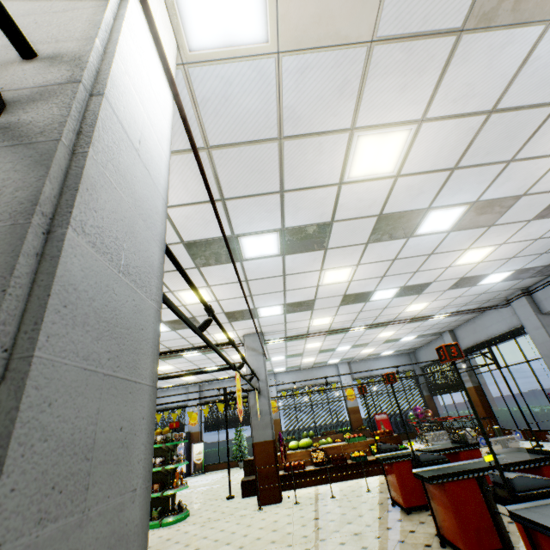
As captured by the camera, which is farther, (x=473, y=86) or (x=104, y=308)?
(x=473, y=86)

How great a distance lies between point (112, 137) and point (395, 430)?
68.6ft

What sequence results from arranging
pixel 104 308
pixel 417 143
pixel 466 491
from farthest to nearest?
pixel 466 491
pixel 417 143
pixel 104 308

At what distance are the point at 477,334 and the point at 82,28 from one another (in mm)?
15920

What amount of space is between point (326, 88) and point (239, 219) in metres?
2.25

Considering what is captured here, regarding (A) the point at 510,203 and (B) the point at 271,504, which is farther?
(B) the point at 271,504

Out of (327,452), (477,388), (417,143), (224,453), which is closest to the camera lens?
(417,143)

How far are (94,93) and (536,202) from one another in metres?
7.17

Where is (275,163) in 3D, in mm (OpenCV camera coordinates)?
(6, -1481, 3660)

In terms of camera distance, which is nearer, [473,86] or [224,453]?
[473,86]

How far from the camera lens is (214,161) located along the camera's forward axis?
11.5 feet

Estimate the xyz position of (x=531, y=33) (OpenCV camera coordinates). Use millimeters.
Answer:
(2542, -2388, 2725)

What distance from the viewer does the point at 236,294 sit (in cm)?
703

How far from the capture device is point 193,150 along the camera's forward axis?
7.79 ft

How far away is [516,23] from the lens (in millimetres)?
2629

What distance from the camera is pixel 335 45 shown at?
2584 millimetres

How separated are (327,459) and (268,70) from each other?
11.7 meters

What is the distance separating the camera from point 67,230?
0.71 metres

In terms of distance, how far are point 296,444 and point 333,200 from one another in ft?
33.3

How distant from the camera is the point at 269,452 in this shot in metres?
8.36

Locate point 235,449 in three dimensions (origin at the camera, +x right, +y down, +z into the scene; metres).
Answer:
(-2.32, 10.36, 16.30)

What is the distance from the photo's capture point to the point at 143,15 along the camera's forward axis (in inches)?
62.4

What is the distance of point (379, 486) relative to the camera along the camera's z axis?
7.86 metres
